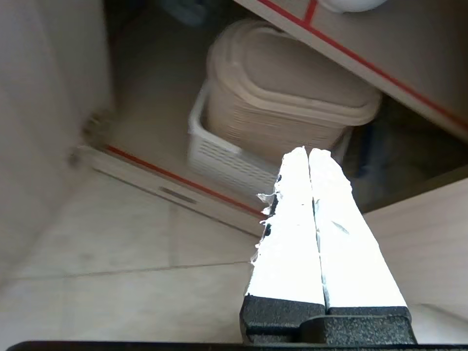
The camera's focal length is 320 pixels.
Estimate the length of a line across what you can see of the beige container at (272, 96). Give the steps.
Actual size ≈ 22.9 cm
Opposite edges: (208, 60), (341, 135)
Size in pixels = sqrt((341 - 208)^2 + (135 - 60)^2) = 153 px
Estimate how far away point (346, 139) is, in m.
0.587
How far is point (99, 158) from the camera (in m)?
0.593
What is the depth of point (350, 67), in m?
0.367
